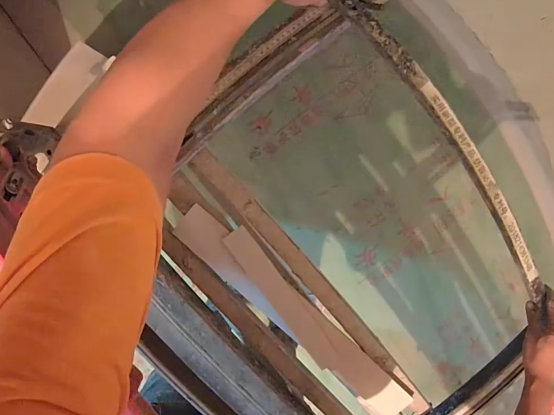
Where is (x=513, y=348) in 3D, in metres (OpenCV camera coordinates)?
(0.442, 0.233, 0.502)

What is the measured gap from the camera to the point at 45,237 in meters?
0.15

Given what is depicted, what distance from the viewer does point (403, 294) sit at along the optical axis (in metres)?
1.33

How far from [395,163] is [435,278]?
1.621 ft

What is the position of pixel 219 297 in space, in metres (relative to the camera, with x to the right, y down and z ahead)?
(-0.087, 0.135, 0.516)

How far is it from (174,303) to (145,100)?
34.8cm

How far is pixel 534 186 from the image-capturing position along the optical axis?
1.25m

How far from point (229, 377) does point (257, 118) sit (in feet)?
3.28

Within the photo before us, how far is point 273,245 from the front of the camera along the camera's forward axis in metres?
0.51

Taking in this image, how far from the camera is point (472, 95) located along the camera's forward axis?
1.31 metres

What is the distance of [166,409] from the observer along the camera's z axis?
0.56 meters

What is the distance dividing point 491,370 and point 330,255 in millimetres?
845

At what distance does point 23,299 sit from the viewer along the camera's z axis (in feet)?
0.43

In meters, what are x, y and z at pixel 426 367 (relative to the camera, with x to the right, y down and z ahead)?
(0.693, 0.684, 1.368)

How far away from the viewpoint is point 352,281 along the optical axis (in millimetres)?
1331

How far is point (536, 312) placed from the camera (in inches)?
17.38
